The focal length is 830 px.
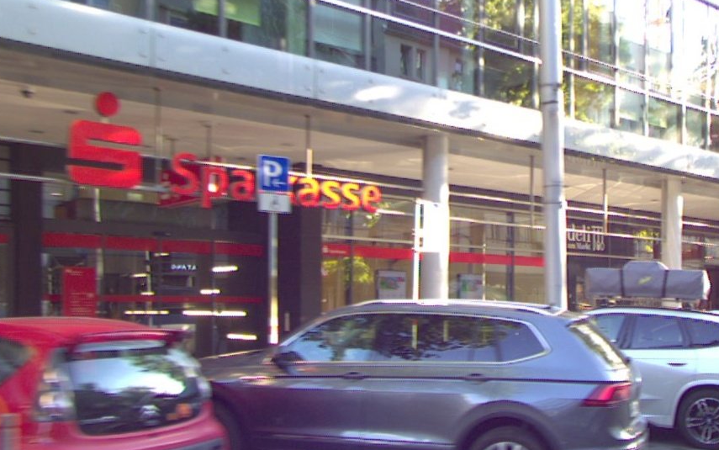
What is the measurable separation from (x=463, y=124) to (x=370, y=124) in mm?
1401

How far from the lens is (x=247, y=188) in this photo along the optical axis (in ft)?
35.7

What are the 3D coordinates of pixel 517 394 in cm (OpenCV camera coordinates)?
(124, 127, 640)

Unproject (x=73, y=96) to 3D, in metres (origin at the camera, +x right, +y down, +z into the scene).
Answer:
(-3.45, -1.49, 10.72)

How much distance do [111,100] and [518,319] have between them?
5.65 meters

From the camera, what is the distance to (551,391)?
6.34 meters

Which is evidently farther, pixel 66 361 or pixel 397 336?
pixel 397 336

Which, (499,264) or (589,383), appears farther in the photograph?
(499,264)

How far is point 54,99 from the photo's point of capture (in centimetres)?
1089

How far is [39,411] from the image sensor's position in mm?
5410

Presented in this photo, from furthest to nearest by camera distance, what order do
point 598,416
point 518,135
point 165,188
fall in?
point 518,135
point 165,188
point 598,416

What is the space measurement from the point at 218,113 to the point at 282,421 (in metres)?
5.33

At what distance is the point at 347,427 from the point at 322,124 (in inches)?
243

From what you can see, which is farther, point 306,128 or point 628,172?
point 628,172

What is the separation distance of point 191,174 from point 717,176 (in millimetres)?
11238

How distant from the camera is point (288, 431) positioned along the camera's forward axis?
23.5 ft

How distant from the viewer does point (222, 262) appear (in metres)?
17.1

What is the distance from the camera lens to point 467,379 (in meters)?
6.63

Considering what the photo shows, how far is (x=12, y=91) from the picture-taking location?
10502 mm

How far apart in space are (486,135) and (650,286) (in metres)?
3.94

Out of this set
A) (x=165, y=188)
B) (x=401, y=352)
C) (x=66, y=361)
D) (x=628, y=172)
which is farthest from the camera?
(x=628, y=172)

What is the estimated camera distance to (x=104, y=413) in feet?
18.3

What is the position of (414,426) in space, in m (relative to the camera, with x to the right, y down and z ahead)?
(0.45, 1.59, 6.71)
